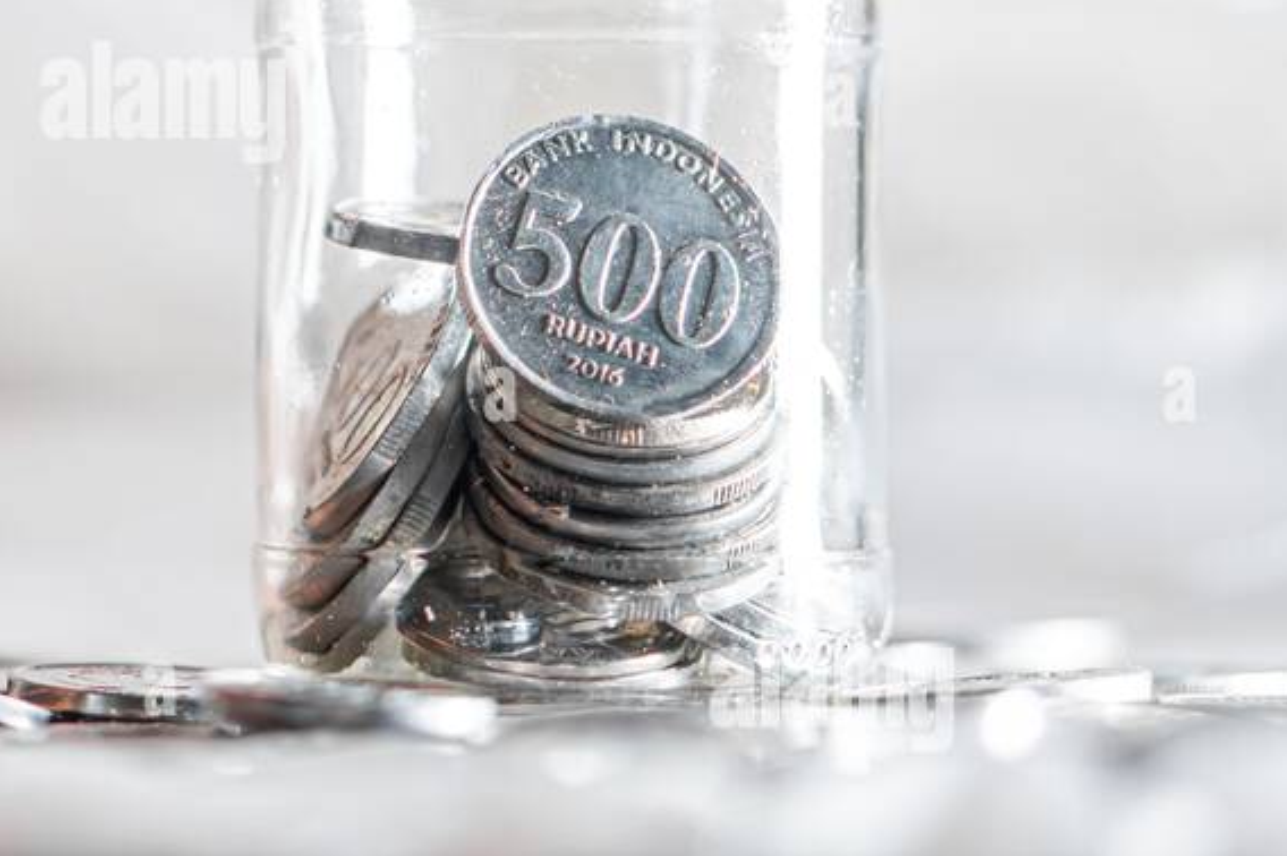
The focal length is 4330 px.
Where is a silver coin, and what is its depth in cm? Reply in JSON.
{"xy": [621, 270], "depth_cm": 35.0}
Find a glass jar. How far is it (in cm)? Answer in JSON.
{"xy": [574, 175], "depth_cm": 35.3}
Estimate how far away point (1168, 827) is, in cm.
31.3
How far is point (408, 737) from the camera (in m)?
0.33
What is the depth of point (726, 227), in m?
0.35
